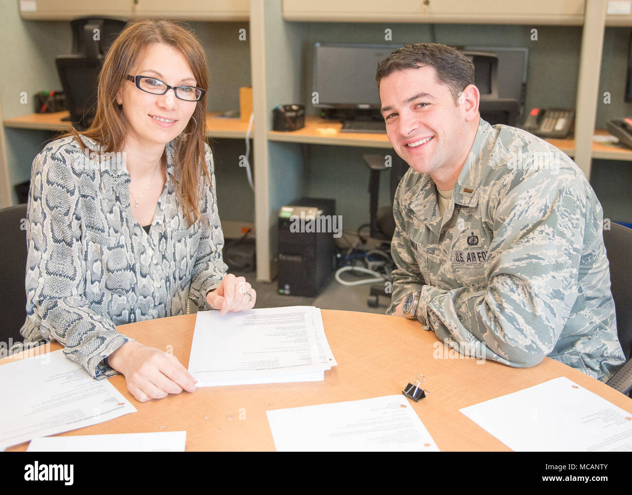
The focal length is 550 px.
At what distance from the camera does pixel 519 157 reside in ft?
4.01

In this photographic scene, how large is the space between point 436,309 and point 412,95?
512mm

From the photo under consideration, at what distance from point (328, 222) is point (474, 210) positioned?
1846mm

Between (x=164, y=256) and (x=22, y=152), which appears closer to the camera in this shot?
(x=164, y=256)

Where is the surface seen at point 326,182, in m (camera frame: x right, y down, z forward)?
(0.07, -0.42, 3.57)

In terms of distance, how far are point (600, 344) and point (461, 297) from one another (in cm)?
35

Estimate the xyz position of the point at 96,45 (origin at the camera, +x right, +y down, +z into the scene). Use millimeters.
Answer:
(-1116, -1025, 2785)

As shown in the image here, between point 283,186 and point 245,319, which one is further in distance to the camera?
point 283,186

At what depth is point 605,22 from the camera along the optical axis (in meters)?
2.49

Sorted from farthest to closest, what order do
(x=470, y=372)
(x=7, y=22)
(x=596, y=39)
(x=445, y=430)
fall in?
(x=7, y=22) → (x=596, y=39) → (x=470, y=372) → (x=445, y=430)

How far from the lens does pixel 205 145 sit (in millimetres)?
1521

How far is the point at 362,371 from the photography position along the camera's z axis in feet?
3.34

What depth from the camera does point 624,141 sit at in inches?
99.8

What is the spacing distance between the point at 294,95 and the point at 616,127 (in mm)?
1713

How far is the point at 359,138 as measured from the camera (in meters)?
2.76

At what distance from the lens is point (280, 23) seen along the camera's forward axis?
2.93 metres

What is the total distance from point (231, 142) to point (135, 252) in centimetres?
244

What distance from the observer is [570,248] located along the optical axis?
3.53 ft

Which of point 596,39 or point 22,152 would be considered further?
point 22,152

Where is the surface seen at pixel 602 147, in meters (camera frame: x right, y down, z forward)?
(1.34, -0.47, 2.56)

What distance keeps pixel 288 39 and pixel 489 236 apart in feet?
7.24

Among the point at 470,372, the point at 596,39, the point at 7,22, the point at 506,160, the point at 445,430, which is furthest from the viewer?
the point at 7,22

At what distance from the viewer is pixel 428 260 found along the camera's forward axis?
1.40m
